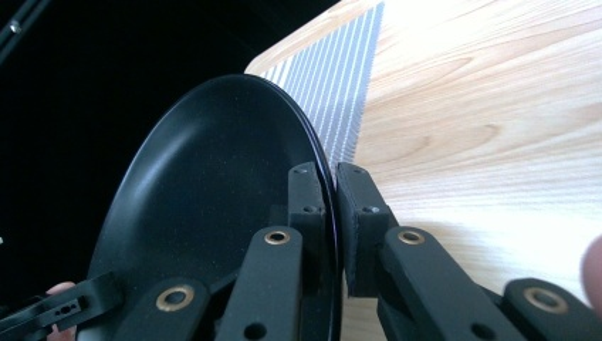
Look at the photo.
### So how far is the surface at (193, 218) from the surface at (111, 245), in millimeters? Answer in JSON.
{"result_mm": 72}

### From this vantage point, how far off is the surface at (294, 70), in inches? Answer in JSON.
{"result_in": 16.0}

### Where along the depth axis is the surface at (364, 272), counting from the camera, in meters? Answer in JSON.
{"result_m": 0.078}

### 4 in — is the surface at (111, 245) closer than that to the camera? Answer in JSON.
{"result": false}

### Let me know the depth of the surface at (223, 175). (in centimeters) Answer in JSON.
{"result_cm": 18.2}

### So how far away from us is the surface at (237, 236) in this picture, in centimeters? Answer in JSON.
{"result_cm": 16.3}

